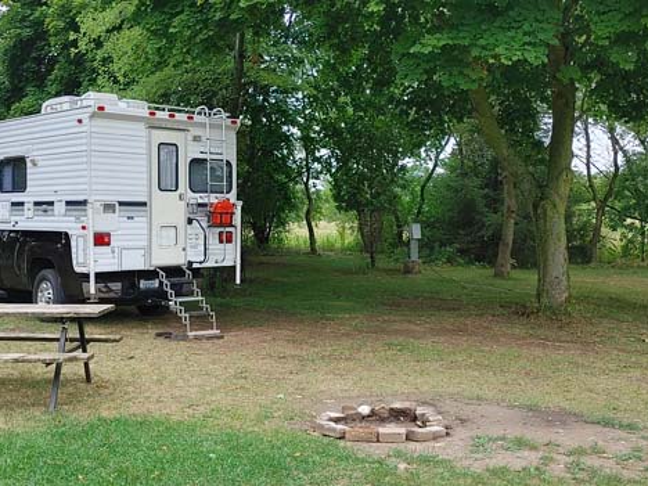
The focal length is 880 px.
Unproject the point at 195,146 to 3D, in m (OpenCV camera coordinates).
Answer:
(-1.63, -1.23, 11.10)

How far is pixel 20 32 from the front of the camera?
20538 mm

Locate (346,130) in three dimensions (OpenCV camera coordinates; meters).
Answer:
(0.49, -2.42, 18.96)

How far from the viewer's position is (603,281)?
65.6 feet

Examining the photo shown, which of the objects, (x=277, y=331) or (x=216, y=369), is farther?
(x=277, y=331)

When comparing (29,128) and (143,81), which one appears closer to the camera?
(29,128)

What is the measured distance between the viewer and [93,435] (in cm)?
542

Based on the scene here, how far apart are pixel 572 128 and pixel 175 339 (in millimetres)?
6775

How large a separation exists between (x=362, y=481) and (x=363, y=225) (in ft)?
64.9

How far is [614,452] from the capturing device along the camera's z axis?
5408 mm

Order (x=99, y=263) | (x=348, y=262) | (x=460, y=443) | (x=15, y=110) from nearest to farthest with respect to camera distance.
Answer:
1. (x=460, y=443)
2. (x=99, y=263)
3. (x=15, y=110)
4. (x=348, y=262)

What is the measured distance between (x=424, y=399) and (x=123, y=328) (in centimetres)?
514

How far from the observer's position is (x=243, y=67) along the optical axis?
603 inches

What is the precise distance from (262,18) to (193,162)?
85.6 inches

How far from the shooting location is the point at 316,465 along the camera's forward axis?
16.1 ft

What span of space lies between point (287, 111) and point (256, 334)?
715 cm

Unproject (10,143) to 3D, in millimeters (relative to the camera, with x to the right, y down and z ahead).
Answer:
(-4085, -1299, 11265)

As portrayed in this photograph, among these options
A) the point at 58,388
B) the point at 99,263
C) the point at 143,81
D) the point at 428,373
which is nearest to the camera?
the point at 58,388

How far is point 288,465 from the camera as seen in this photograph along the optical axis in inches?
192

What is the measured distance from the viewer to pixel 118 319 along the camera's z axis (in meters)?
11.8

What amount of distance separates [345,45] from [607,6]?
13.1 ft

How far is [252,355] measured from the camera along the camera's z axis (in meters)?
9.08

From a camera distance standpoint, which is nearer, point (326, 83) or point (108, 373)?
point (108, 373)
